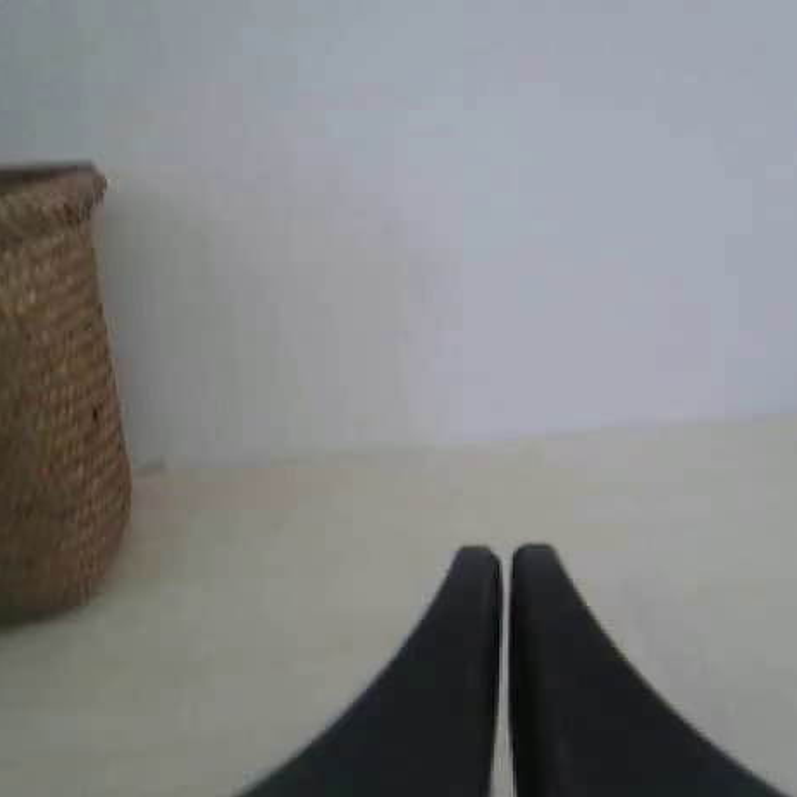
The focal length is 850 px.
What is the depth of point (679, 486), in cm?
64.3
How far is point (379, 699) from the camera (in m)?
0.077
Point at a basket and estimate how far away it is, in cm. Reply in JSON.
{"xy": [37, 398], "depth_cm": 47.9}
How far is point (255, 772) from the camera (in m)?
0.398
